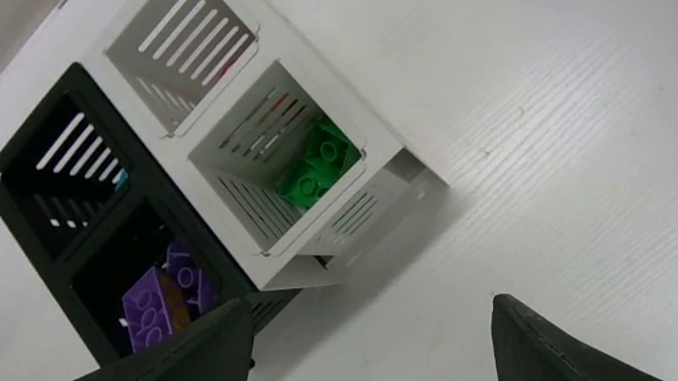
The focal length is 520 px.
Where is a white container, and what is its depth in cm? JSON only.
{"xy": [374, 138], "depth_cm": 26.0}
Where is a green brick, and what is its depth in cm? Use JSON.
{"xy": [319, 164], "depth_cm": 36.4}
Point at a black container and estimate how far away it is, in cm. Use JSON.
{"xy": [44, 184], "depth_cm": 35.3}
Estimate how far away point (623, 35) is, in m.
0.35
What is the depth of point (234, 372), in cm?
13.1
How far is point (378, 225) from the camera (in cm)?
39.3
